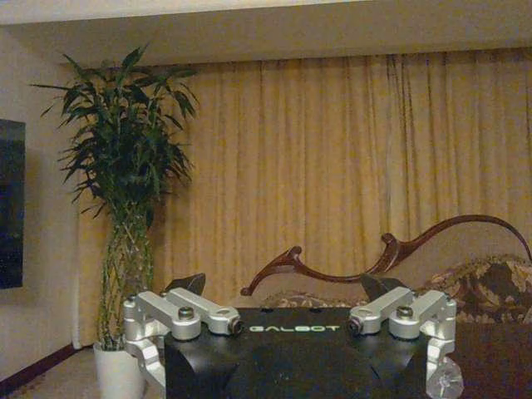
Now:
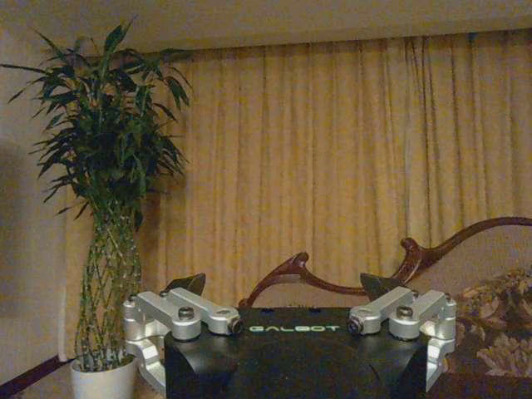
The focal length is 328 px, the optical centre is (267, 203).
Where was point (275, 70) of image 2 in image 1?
[270, 83]
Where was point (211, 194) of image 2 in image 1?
[213, 195]
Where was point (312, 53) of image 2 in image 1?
[303, 68]
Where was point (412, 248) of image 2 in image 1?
[391, 241]
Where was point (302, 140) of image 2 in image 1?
[295, 146]
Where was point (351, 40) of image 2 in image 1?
[338, 56]
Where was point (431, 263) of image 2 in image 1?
[406, 255]
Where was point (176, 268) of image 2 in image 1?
[181, 262]
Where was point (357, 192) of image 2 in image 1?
[345, 193]
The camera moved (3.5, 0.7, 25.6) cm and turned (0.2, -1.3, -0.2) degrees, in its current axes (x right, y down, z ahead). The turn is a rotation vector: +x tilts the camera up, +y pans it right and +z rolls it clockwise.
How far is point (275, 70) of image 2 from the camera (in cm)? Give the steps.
Match in image 1: (270, 83)
Lens distortion: small
Without the rotation = (270, 83) rotated by (-0.2, 1.3, 0.2) degrees = (278, 84)
Shift in y = 84 - 70 = 14 px
Pixels from centre = 84 - 203 = -119 px
Depth = (focal length * move down - pixels from centre * move ahead) / shift = (328 * 0.7 - (-119) * 25.6) / 14 = (229.6 - (-3046.4)) / 14 = 3276 / 14 = 234.0 cm
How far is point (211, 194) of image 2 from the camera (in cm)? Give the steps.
Match in image 1: (213, 195)
Lens distortion: small
Without the rotation = (213, 195) rotated by (-0.2, 1.3, 0.2) degrees = (221, 196)
Shift in x = 221 - 211 = 10 px
Pixels from centre = 221 - 267 = -46 px
Depth = (focal length * move right - pixels from centre * move ahead) / shift = (328 * 3.5 - (-46) * 25.6) / 10 = (1148 - (-1177.6)) / 10 = 2325.6 / 10 = 232.6 cm
